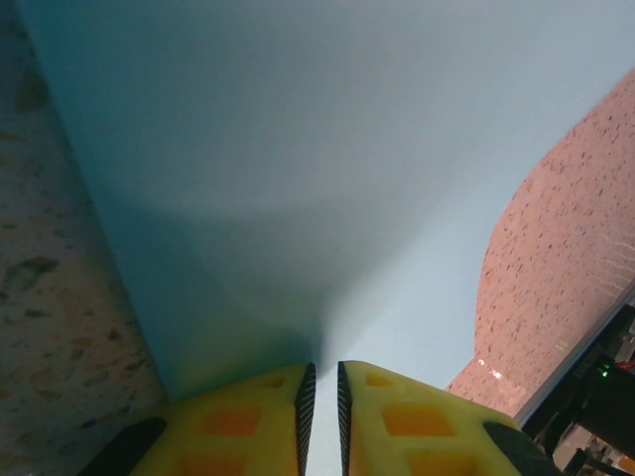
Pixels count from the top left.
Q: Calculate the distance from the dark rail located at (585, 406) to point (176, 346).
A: 37.2 centimetres
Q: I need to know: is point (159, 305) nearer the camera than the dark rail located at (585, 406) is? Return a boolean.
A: true
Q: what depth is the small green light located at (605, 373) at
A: 32.0 centimetres
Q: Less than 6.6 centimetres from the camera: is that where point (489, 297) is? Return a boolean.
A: false
